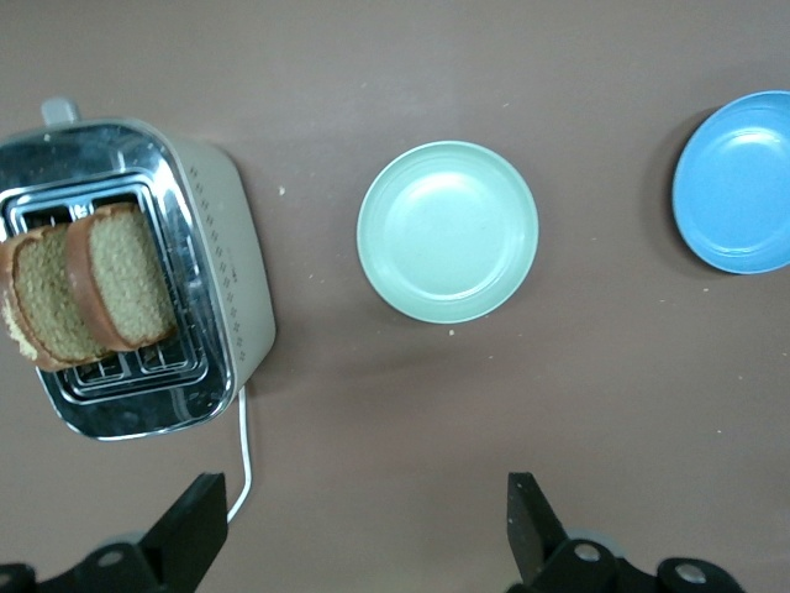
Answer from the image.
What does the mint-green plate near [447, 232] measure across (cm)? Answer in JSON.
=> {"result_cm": 20.1}
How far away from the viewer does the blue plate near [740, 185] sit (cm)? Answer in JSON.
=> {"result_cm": 54.1}
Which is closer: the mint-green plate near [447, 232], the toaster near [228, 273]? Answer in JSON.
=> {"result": "toaster"}
